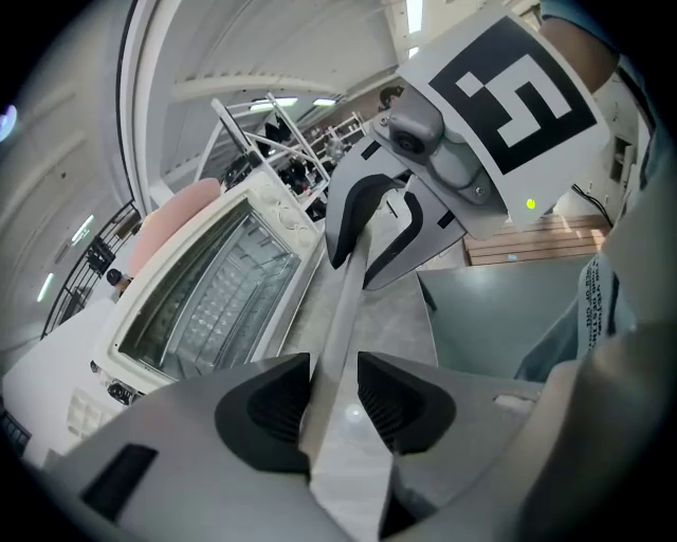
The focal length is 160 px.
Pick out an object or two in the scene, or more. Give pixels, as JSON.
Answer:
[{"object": "oven door", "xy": [212, 286]}]

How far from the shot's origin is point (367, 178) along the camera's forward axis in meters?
0.104

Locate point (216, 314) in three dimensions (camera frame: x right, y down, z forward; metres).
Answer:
(-0.324, 0.115, 0.363)

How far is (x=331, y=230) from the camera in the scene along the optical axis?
13.6cm

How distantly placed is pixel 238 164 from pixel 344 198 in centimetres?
153.8

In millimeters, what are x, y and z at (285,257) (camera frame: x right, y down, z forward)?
(-123, -34, 365)

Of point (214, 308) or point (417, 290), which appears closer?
point (417, 290)

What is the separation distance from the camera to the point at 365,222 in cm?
15.5

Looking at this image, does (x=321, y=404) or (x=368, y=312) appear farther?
(x=368, y=312)

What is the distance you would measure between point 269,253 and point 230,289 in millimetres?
170

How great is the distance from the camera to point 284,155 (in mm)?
1060

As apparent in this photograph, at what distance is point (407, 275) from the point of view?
0.257m

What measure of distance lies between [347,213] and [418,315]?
16.7 cm

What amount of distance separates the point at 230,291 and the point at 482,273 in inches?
47.94

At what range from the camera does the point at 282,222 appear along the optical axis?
0.321 meters

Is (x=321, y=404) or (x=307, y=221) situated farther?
(x=307, y=221)

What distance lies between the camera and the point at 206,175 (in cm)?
120.0

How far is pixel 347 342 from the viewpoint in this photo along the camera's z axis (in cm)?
10.9
